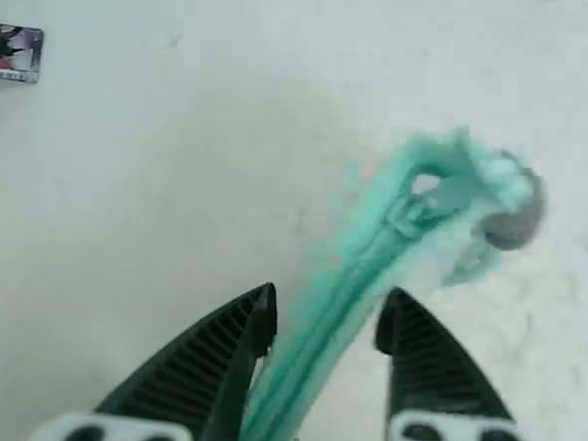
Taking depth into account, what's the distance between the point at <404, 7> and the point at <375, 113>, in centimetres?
Approx. 7.9 cm.
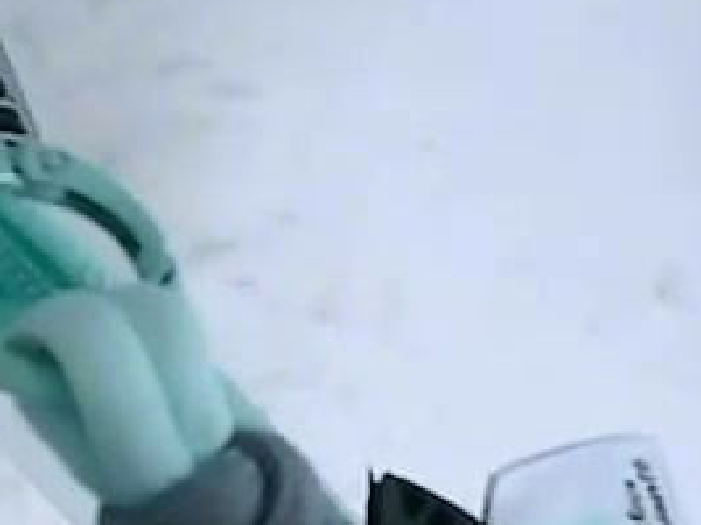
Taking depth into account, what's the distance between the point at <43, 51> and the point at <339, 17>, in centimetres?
Approx. 8.4 cm.
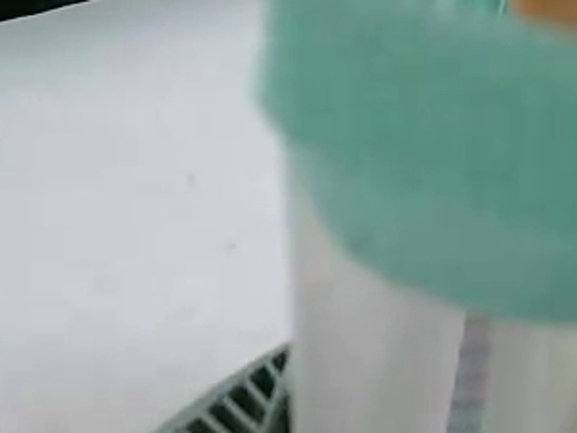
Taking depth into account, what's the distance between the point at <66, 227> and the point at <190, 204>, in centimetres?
Approx. 5.0 cm.
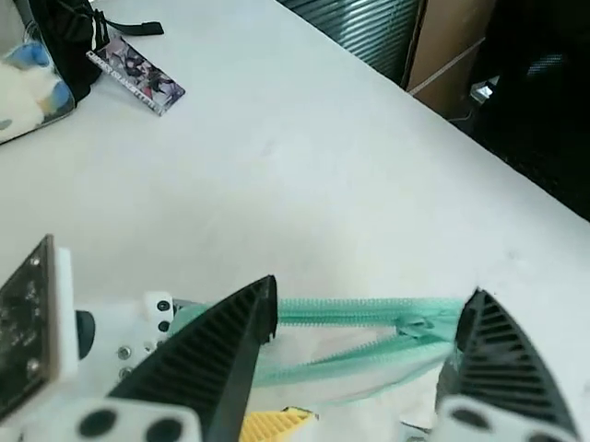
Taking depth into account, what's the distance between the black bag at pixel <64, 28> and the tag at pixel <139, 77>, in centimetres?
Approx. 8.5 cm.
